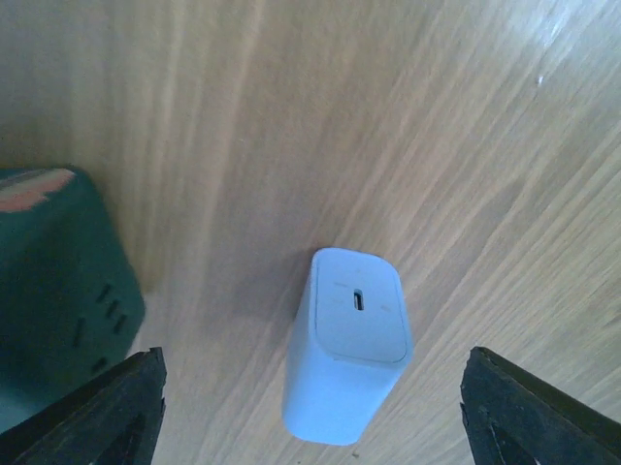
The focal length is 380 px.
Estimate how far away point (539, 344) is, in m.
0.150
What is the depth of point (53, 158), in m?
0.105
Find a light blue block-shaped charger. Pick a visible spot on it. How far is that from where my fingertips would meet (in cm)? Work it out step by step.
Where the fingertips would meet: pixel (312, 372), depth ≈ 9.5 cm
Light blue block-shaped charger: pixel (350, 344), depth ≈ 9.3 cm
Ahead = object depth - fingertip depth = 9.3 - 9.5 = -0.2 cm
Right of the fingertips ≈ 0.9 cm
Down from the fingertips ≈ -0.8 cm
Distance = √(ahead² + right² + down²) = √((-0.2)² + 0.9² + (-0.8)²) = 1.2 cm
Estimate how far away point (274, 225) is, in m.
0.117
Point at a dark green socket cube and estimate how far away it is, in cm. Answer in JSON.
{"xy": [72, 305], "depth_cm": 9.2}
